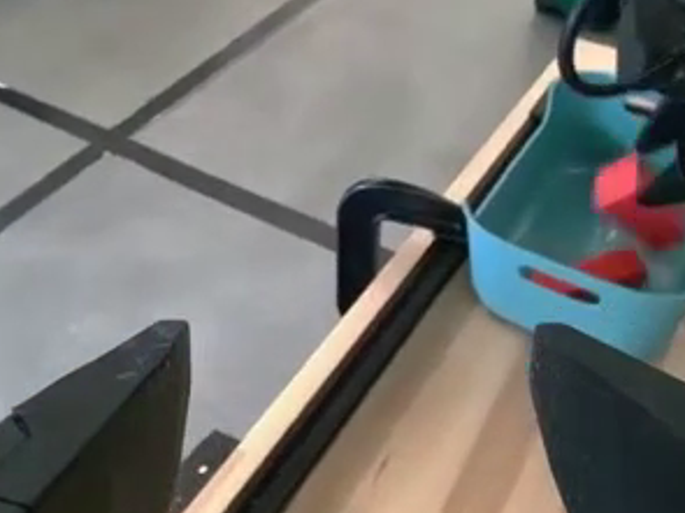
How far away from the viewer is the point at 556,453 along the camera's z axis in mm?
101

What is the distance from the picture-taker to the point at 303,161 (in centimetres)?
200.0

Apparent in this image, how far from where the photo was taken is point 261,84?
226.8 centimetres

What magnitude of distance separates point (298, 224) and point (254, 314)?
0.989 ft

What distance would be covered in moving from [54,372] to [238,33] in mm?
1412

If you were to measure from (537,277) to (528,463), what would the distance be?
103 millimetres

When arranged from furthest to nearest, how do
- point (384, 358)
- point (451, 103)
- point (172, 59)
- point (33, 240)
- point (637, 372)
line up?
point (172, 59)
point (451, 103)
point (33, 240)
point (384, 358)
point (637, 372)

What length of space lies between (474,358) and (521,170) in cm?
14.7

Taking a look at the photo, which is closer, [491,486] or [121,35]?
[491,486]

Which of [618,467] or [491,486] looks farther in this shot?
[491,486]

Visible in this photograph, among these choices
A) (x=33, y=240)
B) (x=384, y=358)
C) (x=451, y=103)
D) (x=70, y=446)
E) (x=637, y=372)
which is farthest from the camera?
(x=451, y=103)

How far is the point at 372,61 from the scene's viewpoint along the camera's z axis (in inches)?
92.36

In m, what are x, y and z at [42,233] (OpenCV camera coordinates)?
(-0.738, -0.058, 1.814)

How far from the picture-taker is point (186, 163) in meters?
2.001

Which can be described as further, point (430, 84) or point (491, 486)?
point (430, 84)

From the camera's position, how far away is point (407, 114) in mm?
2136

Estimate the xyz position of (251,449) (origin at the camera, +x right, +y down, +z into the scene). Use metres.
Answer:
(-0.050, 0.105, 0.414)

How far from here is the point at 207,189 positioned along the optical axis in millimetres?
1926

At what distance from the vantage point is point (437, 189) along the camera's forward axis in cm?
190.4

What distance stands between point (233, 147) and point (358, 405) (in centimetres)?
168.0

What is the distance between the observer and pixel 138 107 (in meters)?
2.203

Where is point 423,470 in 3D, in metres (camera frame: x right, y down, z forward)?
(0.043, 0.116, 0.415)

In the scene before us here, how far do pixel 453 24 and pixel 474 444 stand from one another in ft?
7.422
